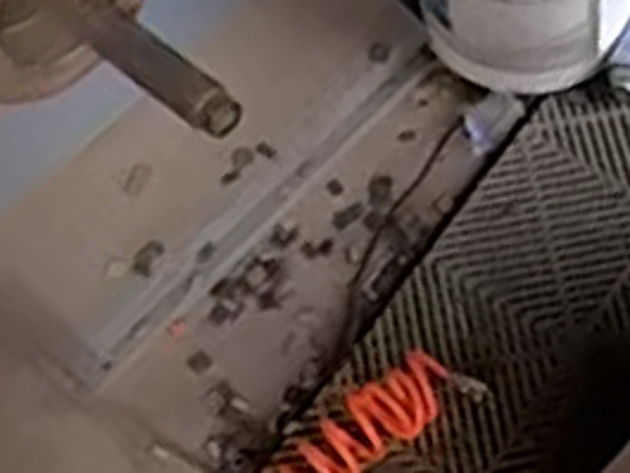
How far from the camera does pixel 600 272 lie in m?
1.445

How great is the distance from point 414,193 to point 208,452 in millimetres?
358

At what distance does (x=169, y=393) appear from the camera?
1.436m

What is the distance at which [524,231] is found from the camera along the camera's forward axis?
4.875ft

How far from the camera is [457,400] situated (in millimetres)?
1369

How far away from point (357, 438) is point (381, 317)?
0.159m

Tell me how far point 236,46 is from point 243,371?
1.220ft

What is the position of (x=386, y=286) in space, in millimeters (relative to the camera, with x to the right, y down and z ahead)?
(76, 53, 1476)

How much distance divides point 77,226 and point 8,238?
2.99 inches

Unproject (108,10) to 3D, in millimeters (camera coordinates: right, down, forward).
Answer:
(-149, -163, 1007)

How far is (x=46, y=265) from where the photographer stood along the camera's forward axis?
1485 mm

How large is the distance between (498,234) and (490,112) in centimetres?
14.8

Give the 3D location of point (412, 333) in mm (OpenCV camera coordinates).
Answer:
(101, 101, 1449)

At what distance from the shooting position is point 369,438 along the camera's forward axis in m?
1.347

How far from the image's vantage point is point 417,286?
4.848 feet

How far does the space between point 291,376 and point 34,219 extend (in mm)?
324

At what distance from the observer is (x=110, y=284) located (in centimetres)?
147.0

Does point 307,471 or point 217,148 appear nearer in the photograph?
point 307,471

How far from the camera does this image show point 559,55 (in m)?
1.504
